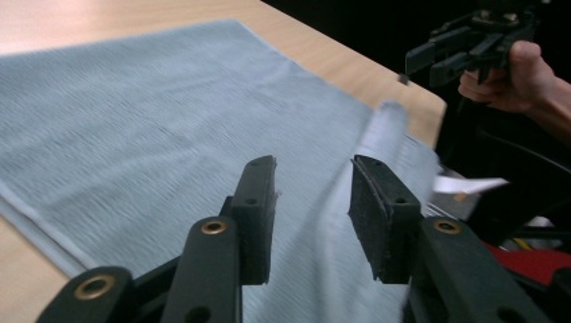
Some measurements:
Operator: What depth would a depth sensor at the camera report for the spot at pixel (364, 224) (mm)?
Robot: 90mm
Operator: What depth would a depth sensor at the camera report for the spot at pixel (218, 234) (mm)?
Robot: 66mm
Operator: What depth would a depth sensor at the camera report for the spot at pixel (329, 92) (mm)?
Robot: 396mm
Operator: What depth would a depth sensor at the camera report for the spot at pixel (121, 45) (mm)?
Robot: 314mm
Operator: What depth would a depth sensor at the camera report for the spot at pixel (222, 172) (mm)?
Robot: 234mm
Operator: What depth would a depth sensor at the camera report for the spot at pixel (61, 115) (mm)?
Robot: 225mm
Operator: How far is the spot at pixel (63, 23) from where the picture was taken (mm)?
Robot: 329mm
